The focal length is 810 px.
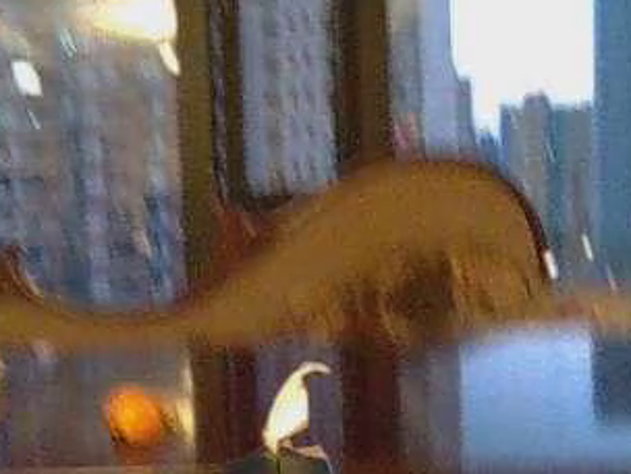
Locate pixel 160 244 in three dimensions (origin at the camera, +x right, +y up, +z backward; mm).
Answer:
(-533, -25, -2781)

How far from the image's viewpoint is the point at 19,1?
2.695 meters

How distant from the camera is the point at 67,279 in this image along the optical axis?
2.764 meters

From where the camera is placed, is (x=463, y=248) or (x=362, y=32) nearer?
(x=463, y=248)

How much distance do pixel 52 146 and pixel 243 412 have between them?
2322mm

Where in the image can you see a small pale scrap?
(293, 406)

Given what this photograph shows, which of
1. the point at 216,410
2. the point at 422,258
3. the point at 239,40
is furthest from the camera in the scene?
the point at 239,40

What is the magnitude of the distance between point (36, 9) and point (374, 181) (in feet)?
4.688

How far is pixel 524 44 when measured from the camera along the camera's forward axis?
278.3cm

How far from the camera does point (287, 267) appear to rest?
6.539 feet

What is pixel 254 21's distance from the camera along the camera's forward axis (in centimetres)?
266.8

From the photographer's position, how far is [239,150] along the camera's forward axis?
8.415ft

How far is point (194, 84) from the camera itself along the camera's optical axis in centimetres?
275.3

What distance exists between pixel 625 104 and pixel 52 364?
246.7 centimetres

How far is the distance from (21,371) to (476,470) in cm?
46.6

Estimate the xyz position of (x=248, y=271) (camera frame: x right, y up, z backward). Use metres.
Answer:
(-0.168, -0.086, -2.020)

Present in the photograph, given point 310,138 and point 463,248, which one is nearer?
point 463,248

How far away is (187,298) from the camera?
2014 mm
